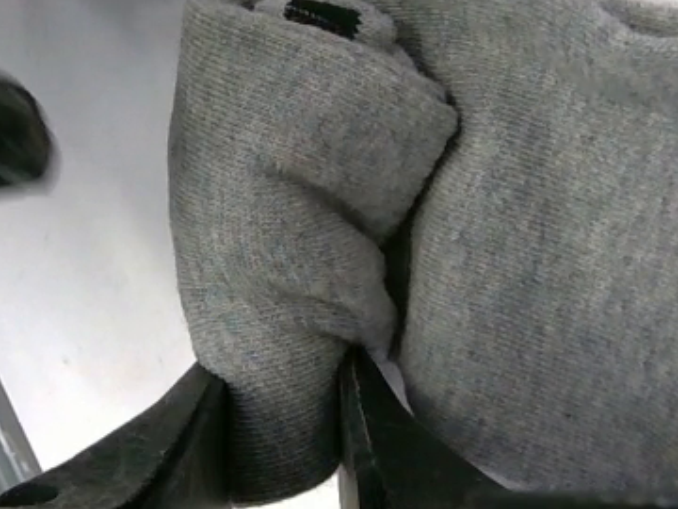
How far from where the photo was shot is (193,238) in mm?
120

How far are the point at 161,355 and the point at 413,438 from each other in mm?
126

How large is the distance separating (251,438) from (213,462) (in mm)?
21

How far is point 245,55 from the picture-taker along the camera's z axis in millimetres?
108

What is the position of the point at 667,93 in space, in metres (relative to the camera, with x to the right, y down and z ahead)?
(0.045, -0.022, 0.102)

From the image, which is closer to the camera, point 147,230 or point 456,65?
point 456,65

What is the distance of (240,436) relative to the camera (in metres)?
0.124

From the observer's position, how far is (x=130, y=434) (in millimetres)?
94

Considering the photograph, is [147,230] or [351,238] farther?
[147,230]

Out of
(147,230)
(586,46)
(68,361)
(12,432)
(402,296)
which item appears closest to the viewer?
(586,46)

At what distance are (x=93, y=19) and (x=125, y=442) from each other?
0.124 meters

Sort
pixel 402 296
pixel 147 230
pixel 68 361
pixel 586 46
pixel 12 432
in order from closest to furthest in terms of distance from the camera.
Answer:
pixel 586 46
pixel 402 296
pixel 147 230
pixel 68 361
pixel 12 432

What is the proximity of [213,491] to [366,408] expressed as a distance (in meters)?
0.025

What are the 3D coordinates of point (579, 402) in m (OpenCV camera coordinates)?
(0.038, 0.024, 0.119)

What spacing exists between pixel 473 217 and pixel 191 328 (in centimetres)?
5.1

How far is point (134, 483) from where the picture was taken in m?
0.077

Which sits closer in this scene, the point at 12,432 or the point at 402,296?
the point at 402,296

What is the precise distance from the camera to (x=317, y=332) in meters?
0.123

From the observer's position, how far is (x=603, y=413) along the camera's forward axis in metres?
0.117

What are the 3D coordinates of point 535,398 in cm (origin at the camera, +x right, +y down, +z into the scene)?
(3.2, 2.3, 12.1)

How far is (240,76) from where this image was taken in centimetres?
11.0

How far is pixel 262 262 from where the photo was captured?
0.379 ft

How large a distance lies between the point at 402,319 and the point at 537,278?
0.028m
